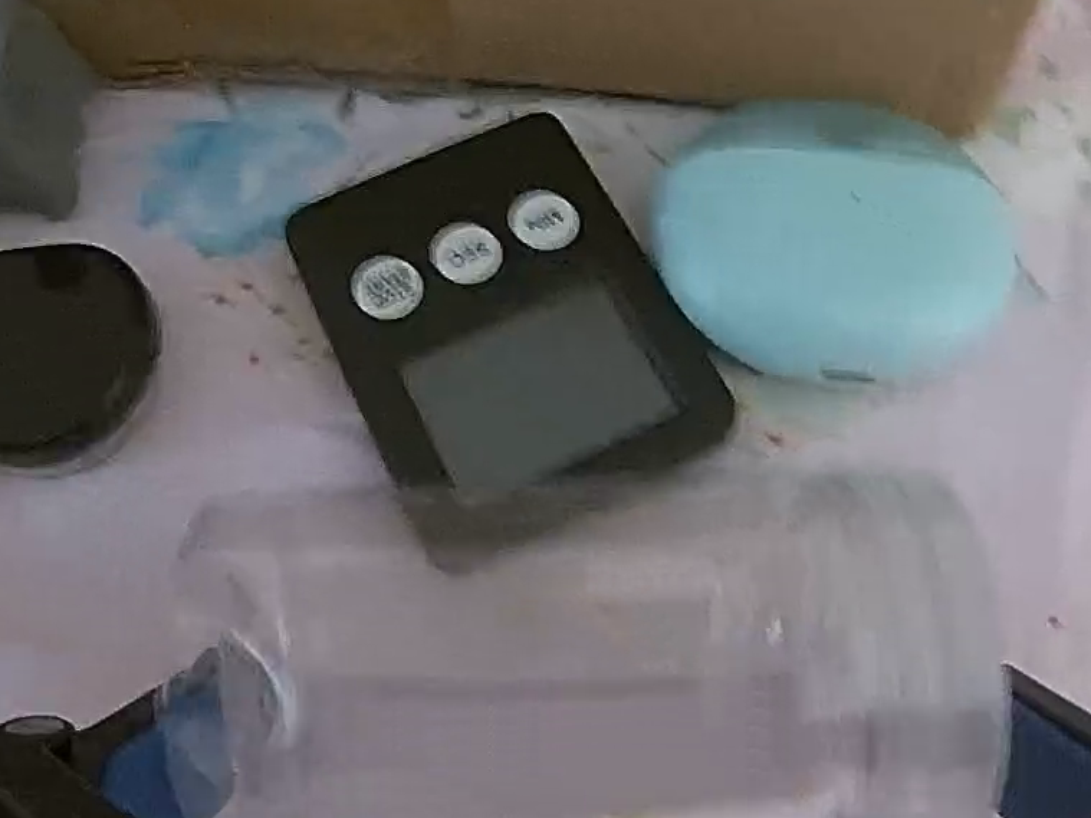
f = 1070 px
1. For the light blue case near (x=834, y=259) to end up at the black timer, does it shift right or left?
A) left
B) right
A
2. From this view, does the light blue case near (x=834, y=259) appear narrower than 80 mm?
A) Yes
B) No
A
